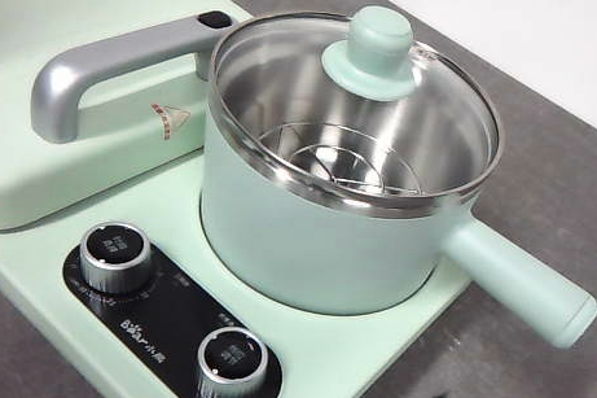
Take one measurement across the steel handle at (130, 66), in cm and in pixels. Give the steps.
True size ≈ 13.0 cm
Edges: (32, 113), (232, 19)
Apparent size = √((232 − 32)² + (113 − 19)²) = 221 px
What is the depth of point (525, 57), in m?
0.661
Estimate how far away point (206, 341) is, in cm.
27.4
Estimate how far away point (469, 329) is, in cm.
41.8
